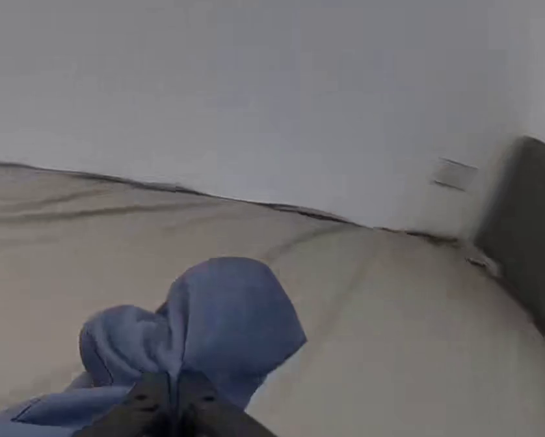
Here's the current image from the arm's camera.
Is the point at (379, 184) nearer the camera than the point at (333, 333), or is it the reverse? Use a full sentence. In the depth comparison of the point at (379, 184) and the point at (333, 333), the closer one is the point at (333, 333).
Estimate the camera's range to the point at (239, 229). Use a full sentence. The camera sees the point at (239, 229) at a depth of 102.6cm.
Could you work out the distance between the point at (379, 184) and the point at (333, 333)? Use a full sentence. distance from the point at (379, 184) to the point at (333, 333) is roughly 64.6cm
